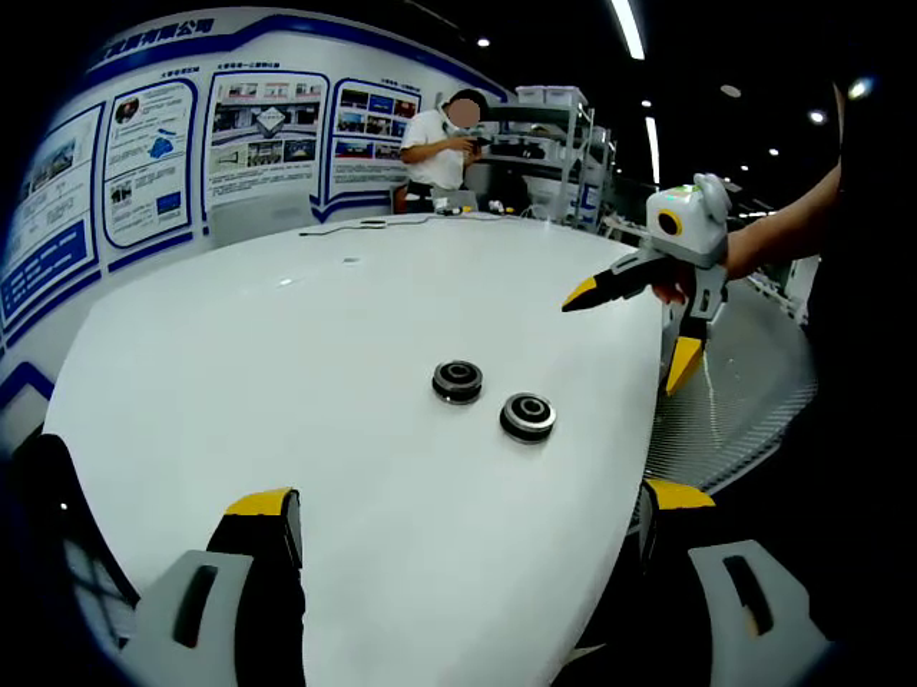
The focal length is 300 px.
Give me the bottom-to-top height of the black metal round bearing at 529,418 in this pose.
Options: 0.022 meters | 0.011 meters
0.022 meters
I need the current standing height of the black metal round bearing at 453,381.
0.021 meters
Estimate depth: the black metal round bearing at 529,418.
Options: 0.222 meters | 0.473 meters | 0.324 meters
0.222 meters
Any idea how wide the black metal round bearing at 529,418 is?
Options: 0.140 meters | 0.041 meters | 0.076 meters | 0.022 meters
0.041 meters
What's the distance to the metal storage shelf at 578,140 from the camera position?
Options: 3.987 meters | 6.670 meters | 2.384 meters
2.384 meters
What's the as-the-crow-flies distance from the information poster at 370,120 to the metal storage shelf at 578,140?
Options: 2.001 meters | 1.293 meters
2.001 meters
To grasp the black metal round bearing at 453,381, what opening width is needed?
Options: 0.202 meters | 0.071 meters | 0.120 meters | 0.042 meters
0.042 meters
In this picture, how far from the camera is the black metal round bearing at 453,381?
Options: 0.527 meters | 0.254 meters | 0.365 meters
0.254 meters
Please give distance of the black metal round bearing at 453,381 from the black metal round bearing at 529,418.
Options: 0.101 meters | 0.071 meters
0.071 meters
